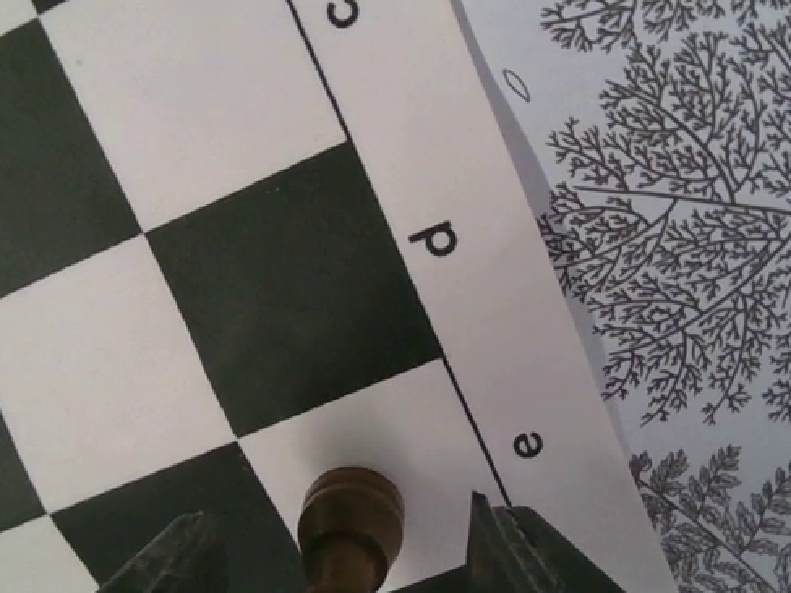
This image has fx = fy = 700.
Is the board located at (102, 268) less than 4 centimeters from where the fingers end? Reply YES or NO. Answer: NO
